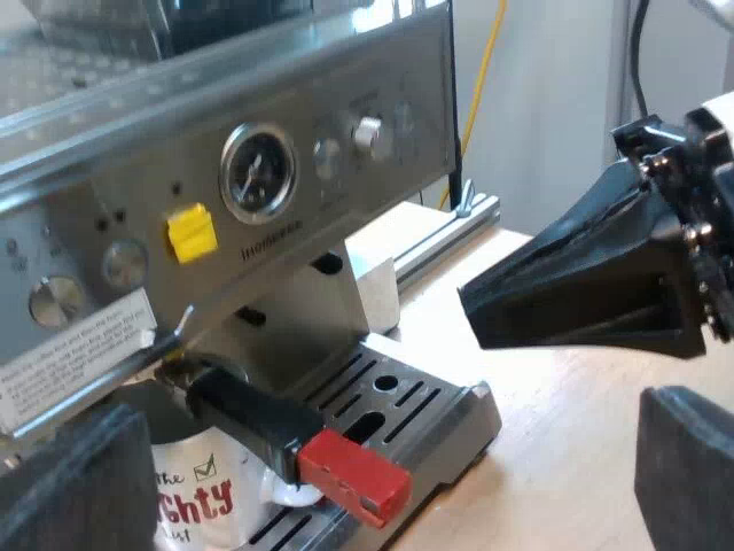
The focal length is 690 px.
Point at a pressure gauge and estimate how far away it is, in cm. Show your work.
Location: (258, 161)
Edges: (258, 125), (258, 224)
Apparent size = 224 - 125 = 99 px
True size ≈ 4.4 cm
Depth = focal length * true size / apparent size = 690 * 4.4 / 99 = 30.7 cm
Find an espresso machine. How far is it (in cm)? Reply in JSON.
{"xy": [187, 186], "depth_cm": 28.5}
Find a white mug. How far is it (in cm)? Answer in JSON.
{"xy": [218, 490], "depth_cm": 39.0}
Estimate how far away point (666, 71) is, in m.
1.226
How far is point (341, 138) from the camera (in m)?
0.350
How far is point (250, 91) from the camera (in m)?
0.299
